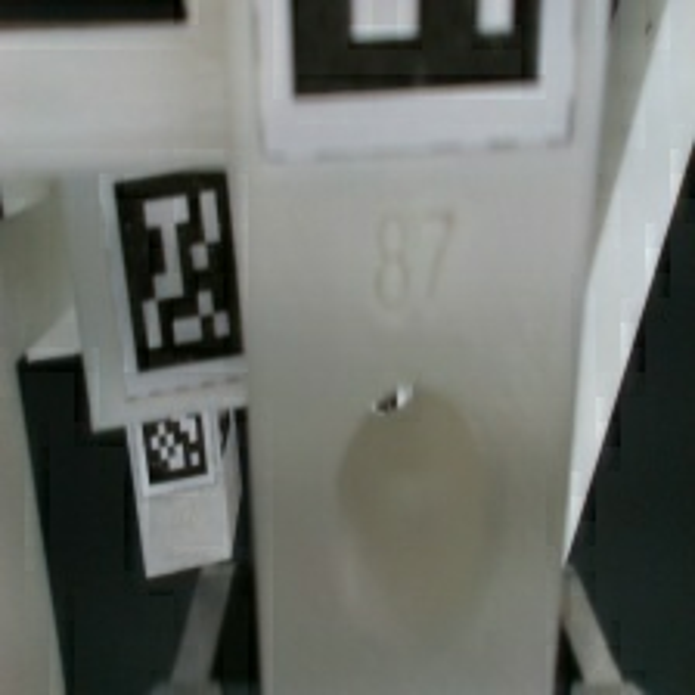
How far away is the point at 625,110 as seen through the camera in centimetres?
16.2

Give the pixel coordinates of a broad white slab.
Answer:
[404,373]

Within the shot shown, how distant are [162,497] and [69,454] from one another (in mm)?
57

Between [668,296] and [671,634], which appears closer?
[668,296]

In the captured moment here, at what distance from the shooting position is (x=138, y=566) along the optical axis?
212mm

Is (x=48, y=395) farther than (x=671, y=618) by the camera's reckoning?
No

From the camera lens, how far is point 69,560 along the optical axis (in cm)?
21.1

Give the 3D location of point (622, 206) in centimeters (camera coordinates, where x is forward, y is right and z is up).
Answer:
(16.1, 8.8, 2.5)

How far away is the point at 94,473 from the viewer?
0.671ft

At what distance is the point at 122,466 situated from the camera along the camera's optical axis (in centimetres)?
20.5

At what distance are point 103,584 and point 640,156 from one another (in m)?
0.23

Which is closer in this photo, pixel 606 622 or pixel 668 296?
pixel 668 296

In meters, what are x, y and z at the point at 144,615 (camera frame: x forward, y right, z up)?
(0.216, -0.091, -0.068)

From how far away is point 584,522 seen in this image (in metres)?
0.21

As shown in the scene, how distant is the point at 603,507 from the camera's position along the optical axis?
211 mm

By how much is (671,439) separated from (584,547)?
0.04 m

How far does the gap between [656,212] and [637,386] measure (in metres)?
0.06

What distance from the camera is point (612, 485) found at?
0.687 feet
